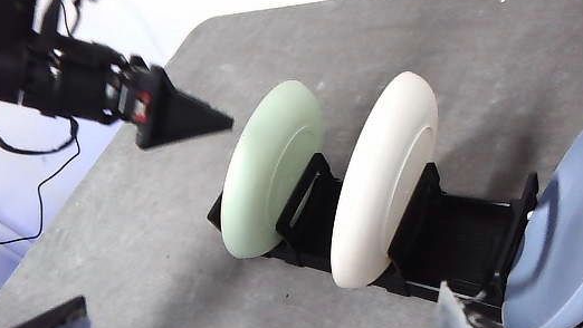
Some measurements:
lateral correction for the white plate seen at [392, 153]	right
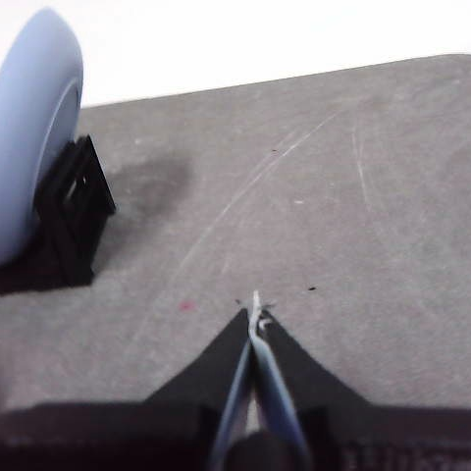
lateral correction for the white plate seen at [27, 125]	left
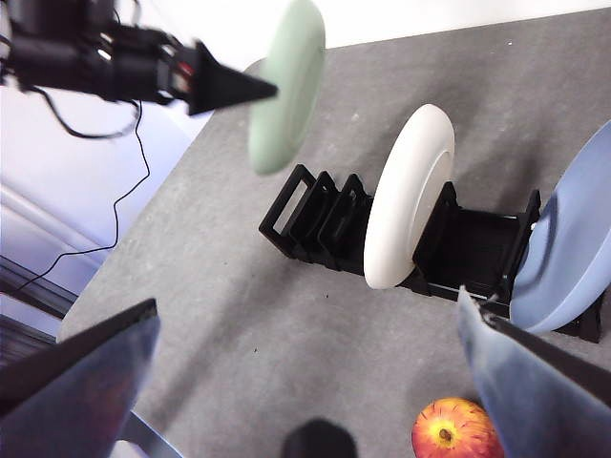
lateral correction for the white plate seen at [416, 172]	right
